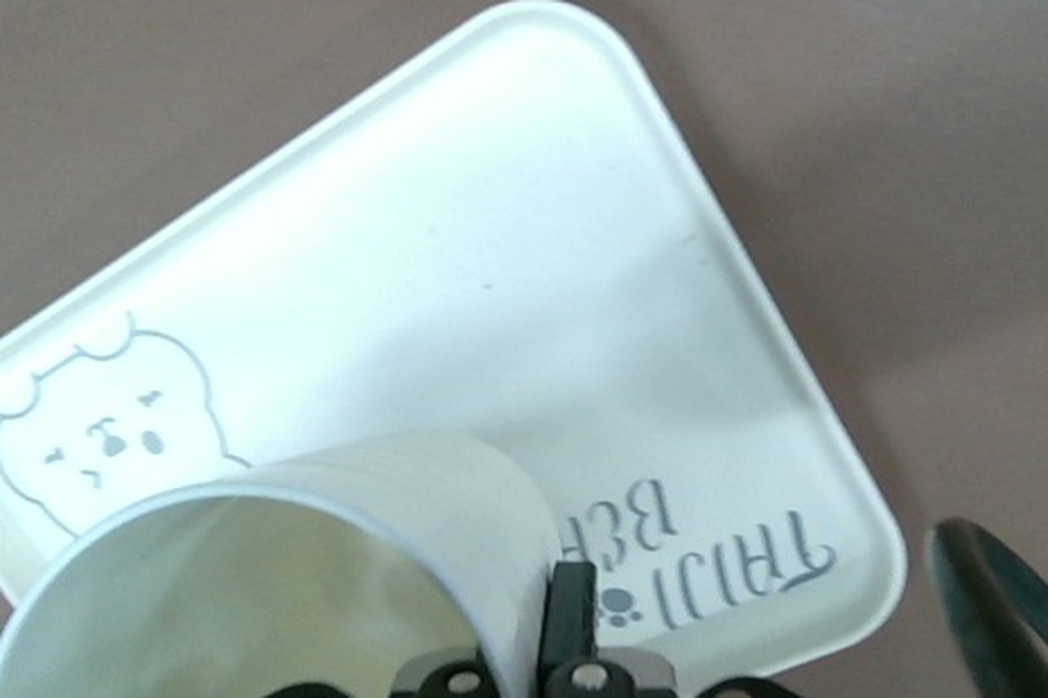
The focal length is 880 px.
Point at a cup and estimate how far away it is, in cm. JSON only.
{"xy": [339, 565], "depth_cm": 19.9}
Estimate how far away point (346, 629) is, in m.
0.199
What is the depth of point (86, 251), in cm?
30.0
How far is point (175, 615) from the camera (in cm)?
15.9
